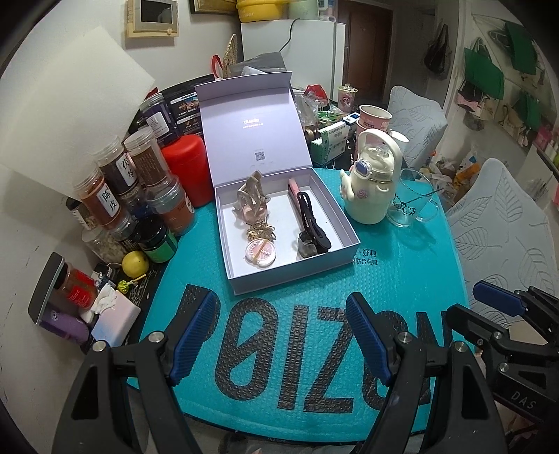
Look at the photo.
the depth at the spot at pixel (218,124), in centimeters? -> about 42.2 cm
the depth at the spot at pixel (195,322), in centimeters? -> about 8.7 cm
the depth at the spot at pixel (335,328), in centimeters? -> about 30.9 cm
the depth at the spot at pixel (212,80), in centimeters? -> about 39.1 cm
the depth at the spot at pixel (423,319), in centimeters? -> about 30.0 cm
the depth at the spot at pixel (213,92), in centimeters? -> about 39.5 cm
